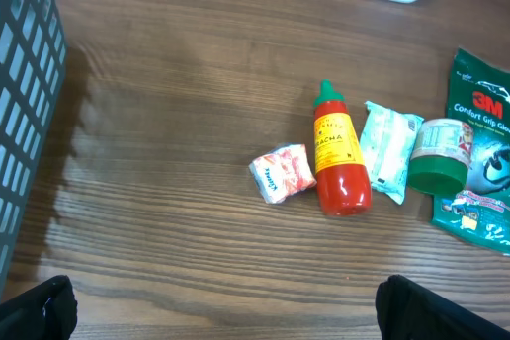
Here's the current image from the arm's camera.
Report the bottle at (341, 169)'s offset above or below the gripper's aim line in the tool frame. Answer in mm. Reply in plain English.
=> The up/down offset of the bottle at (341, 169) from the tool axis, in the gripper frame, is 81 mm down.
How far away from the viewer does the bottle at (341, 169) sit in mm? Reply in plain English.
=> Along the camera's viewing axis, the bottle at (341, 169) is 370 mm out.
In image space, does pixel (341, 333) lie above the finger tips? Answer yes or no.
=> No.
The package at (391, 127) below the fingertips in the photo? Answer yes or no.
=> No.
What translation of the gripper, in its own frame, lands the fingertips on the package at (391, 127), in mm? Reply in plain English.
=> In the end effector's own frame, reaching the package at (391, 127) takes a move of 215 mm right, 55 mm down and 344 mm forward.
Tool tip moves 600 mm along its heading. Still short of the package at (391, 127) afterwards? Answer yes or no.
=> no
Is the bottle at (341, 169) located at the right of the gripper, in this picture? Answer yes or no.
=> yes
